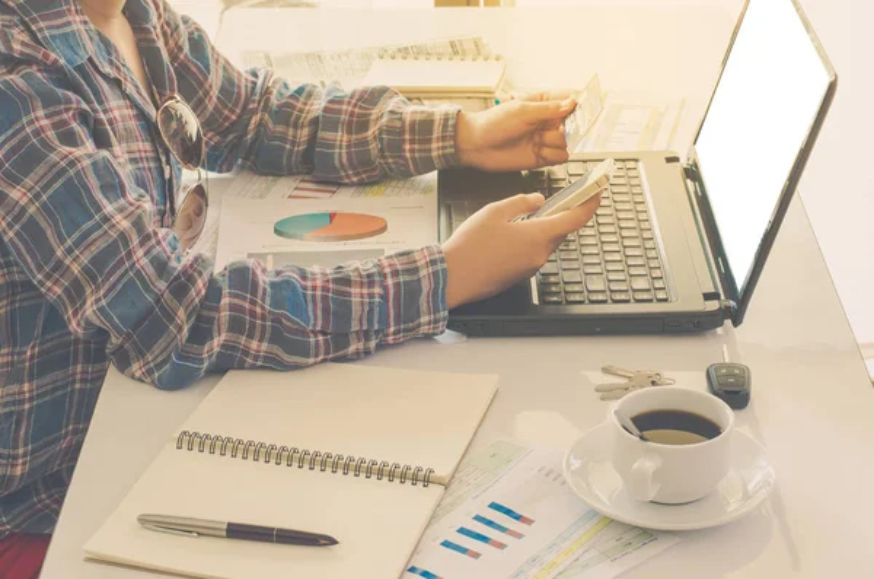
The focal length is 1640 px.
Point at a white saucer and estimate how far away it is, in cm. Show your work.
Position in the image: (667, 517)
Opposite edges: (565, 479), (769, 492)
Apparent size = sqrt((769 - 565)**2 + (492 - 479)**2) = 204 px
Physical size ~ 14.1 cm
Distance from the camera = focal length * physical size / apparent size = 1640 * 14.1 / 204 = 113.4 cm
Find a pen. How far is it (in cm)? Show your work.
Position in the image: (233, 531)
Opposite edges: (137, 519), (338, 541)
Apparent size = sqrt((338 - 137)**2 + (541 - 519)**2) = 202 px
Physical size ~ 13.7 cm
Distance from the camera = focal length * physical size / apparent size = 1640 * 13.7 / 202 = 111.2 cm
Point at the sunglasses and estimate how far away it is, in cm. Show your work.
Position in the image: (191, 159)
Opposite edges: (176, 95), (193, 245)
Apparent size = sqrt((193 - 176)**2 + (245 - 95)**2) = 151 px
Physical size ~ 13.7 cm
Distance from the camera = focal length * physical size / apparent size = 1640 * 13.7 / 151 = 148.8 cm
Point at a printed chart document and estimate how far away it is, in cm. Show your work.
Position in the image: (310, 191)
Opposite edges: (211, 203), (436, 188)
Apparent size = sqrt((436 - 211)**2 + (203 - 188)**2) = 225 px
Physical size ~ 21.7 cm
Distance from the camera = focal length * physical size / apparent size = 1640 * 21.7 / 225 = 158.2 cm
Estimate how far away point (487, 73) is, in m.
1.752
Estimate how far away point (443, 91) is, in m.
1.724
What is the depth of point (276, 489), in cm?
115.2
